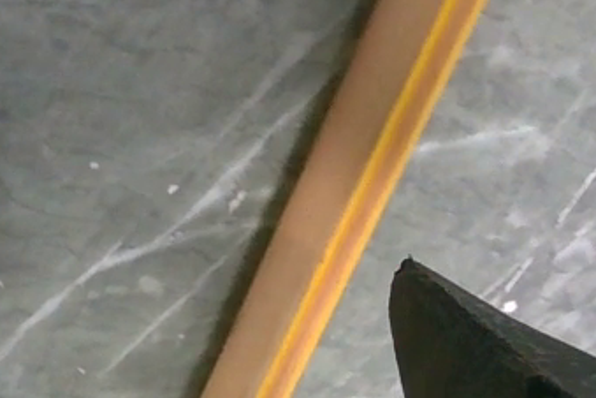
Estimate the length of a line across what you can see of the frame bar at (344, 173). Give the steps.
Actual span ~ 2.4 cm
Opposite edges: (308, 156), (389, 195)
Apparent span = sqrt((389 - 308)**2 + (195 - 156)**2) = 90 px
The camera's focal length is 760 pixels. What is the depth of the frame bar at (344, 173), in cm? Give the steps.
Depth = focal length * actual span / apparent span = 760 * 2.4 / 90 = 20.3 cm
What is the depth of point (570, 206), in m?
0.277
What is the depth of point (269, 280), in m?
0.216
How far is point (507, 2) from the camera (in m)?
0.214
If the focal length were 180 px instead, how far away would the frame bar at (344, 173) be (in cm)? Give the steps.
Depth = focal length * actual span / apparent span = 180 * 2.4 / 90 = 4.8 cm
